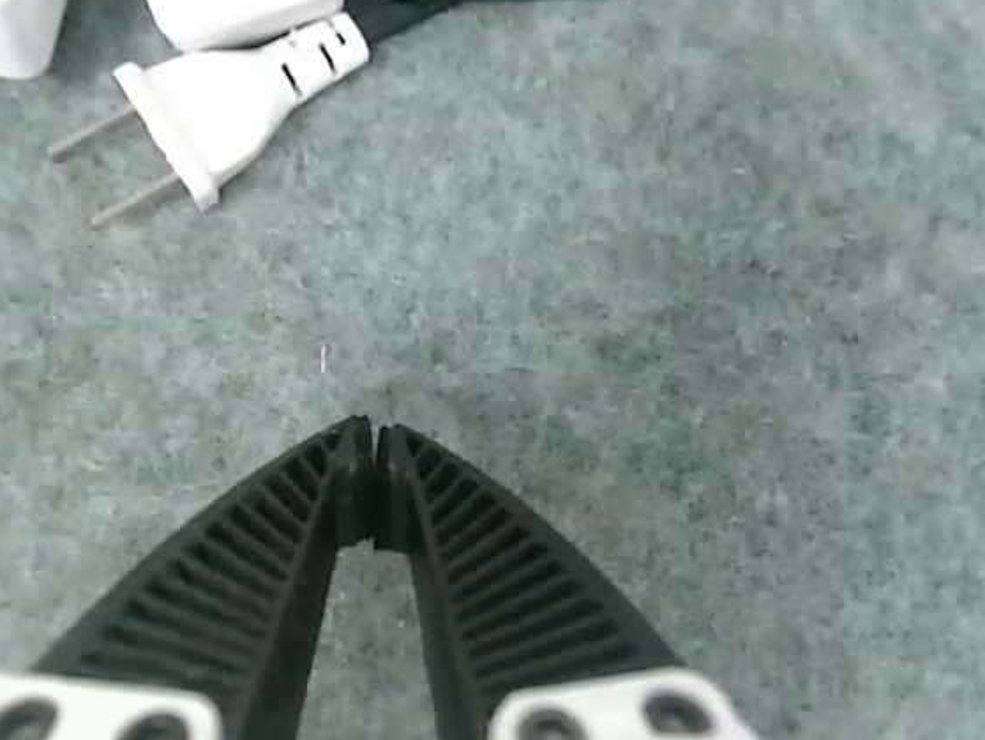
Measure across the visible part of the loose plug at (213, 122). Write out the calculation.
Real span ≈ 2.0 cm
Edges: (197, 54), (227, 179)
Span in pixels = sqrt((227 - 197)^2 + (179 - 54)^2) = 129 px
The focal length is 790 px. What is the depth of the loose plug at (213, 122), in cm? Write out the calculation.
Depth = focal length * real span / span in pixels = 790 * 2.0 / 129 = 12.2 cm
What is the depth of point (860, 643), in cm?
14.6
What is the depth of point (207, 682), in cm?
7.9
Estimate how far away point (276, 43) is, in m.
0.131
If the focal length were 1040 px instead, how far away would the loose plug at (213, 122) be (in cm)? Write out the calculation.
Depth = focal length * real span / span in pixels = 1040 * 2.0 / 129 = 16.1 cm
